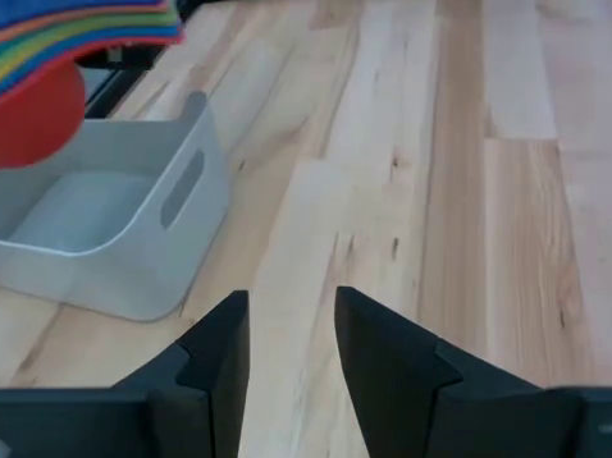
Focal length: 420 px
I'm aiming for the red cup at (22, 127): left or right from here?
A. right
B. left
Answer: B. left
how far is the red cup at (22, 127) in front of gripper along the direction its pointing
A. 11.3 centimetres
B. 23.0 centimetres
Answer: A. 11.3 centimetres
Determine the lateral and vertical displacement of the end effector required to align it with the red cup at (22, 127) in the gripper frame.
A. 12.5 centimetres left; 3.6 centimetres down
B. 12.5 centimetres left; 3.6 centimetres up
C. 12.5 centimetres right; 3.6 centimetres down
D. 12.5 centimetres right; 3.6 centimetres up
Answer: B. 12.5 centimetres left; 3.6 centimetres up
